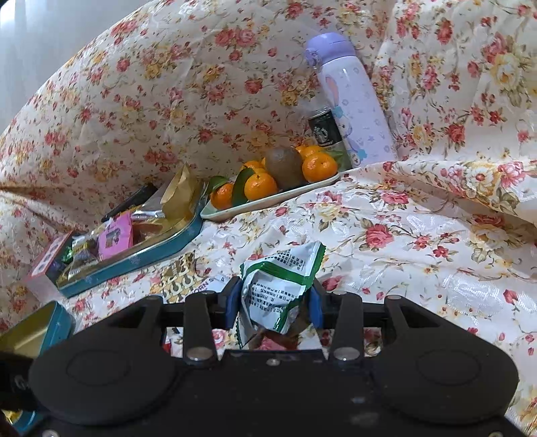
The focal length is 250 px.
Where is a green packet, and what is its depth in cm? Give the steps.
Pixel: (277, 281)
Endpoints: (269, 255), (291, 324)
Size in pixels = √((291 - 269)² + (324 - 255)²) = 72 px
Physical size ≈ 3.9 cm
Distance from the camera = focal length · physical size / size in pixels = 250 · 3.9 / 72 = 13.5 cm
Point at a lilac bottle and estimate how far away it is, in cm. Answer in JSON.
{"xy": [331, 53], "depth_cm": 25.5}
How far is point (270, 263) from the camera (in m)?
0.133
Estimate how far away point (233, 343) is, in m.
0.149
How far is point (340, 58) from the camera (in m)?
0.254
